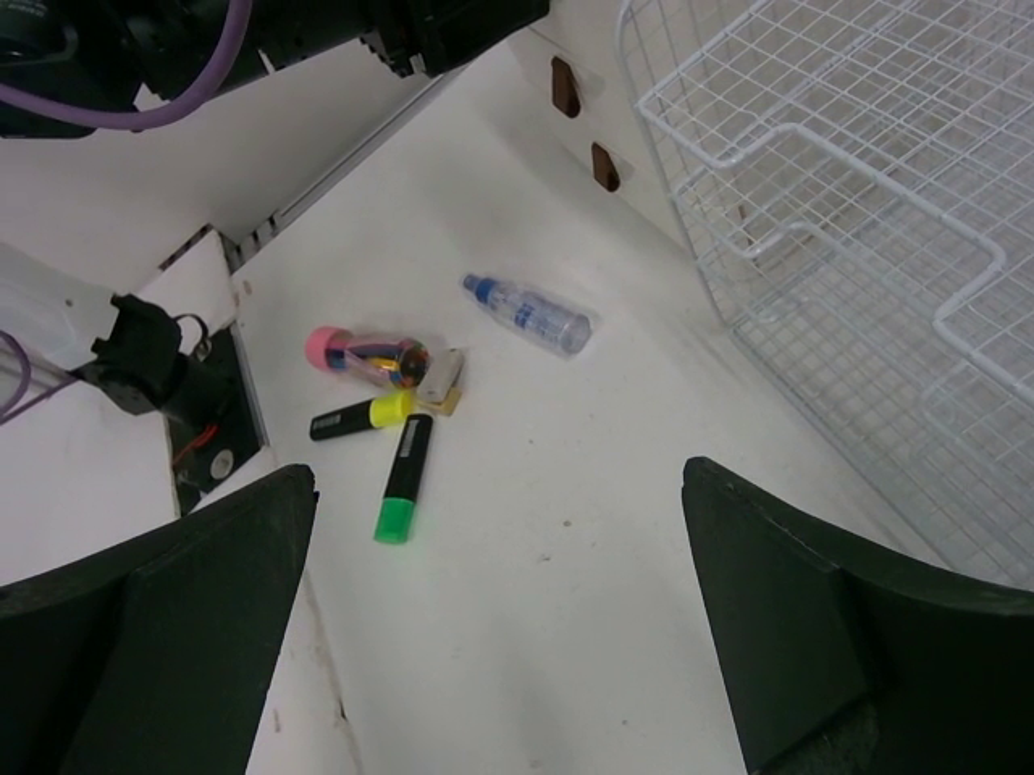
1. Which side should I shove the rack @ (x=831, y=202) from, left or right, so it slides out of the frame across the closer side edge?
left
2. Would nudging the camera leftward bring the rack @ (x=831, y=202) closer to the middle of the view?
no
